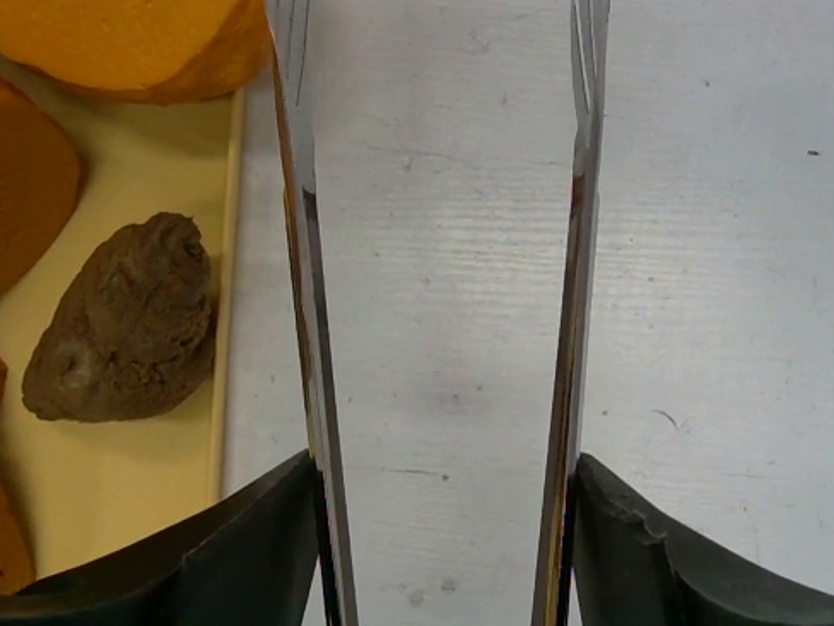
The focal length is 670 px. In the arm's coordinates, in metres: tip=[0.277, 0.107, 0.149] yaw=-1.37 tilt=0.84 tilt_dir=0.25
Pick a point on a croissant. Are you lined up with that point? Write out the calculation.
Croissant: at (125, 322)
Going straight down, the gripper lands at: (479, 416)
Offset right in the picture: about -0.113 m
Offset up in the picture: about 0.036 m
Picture right, in the arm's axes = (cos(yaw), sin(yaw)) = (cos(-1.37), sin(-1.37)) = (0.199, -0.980)
Picture up, in the arm's axes = (-sin(yaw), cos(yaw)) = (0.980, 0.199)
Move = offset right * picture right + offset up * picture up = -0.113 * (0.199, -0.980) + 0.036 * (0.980, 0.199) = (0.013, 0.118) m
Target = tip + move = (0.277, 0.107) + (0.013, 0.118) = (0.290, 0.225) m
Length of the move = sqrt(0.013^2 + 0.118^2) = 0.119 m
Lined up (within 0.02 m)? 0.119 >= 0.02, so no
